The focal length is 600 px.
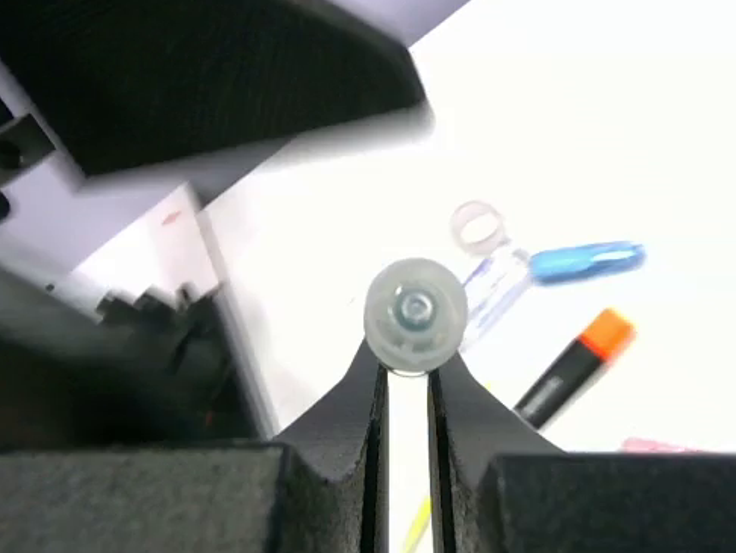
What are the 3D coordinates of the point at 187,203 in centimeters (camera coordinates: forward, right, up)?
(75.2, -22.2, 9.0)

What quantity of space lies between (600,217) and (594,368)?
13.5 centimetres

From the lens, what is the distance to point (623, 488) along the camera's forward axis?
0.106 feet

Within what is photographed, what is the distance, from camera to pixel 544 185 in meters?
0.519

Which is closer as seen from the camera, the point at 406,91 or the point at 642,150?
the point at 406,91

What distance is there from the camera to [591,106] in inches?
21.02

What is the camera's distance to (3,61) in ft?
0.285

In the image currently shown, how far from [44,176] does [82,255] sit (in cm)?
12.5

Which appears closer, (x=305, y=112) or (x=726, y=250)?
(x=305, y=112)

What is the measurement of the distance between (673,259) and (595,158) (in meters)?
0.122

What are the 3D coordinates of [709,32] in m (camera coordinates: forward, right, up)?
(0.507, 0.310, 0.222)

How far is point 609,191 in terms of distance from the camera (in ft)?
1.587

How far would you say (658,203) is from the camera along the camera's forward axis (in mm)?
457

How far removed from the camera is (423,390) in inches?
19.06

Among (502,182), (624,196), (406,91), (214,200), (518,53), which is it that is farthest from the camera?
(214,200)

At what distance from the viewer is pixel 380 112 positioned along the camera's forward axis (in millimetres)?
72

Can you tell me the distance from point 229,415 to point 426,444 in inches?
7.75
